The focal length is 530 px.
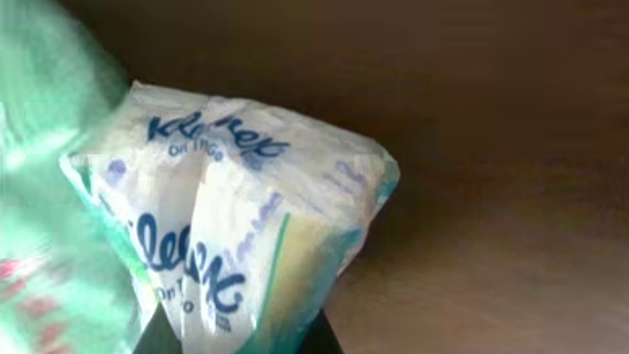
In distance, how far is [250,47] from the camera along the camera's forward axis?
102mm

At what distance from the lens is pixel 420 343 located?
10.8 centimetres

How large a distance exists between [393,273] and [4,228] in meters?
0.082

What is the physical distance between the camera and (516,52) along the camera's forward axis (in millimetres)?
79

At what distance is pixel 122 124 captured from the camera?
8.9 centimetres

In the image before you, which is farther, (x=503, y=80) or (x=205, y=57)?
(x=205, y=57)

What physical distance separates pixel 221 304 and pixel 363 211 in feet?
0.077

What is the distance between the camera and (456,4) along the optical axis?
3.17 inches

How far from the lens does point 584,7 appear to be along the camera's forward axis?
73mm

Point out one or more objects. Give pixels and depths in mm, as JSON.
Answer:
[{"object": "Kleenex pack", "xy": [226, 224], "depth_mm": 73}]

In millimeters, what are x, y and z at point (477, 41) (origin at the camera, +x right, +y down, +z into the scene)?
(24, -20, 81)

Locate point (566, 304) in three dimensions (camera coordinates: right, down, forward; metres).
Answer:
(0.038, 0.019, 0.090)

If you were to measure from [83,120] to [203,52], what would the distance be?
0.029 meters

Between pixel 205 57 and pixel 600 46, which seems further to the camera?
pixel 205 57

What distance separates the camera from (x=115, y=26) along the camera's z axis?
120mm

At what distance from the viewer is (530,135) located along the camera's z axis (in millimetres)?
83

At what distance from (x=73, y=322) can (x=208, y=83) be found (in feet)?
0.200
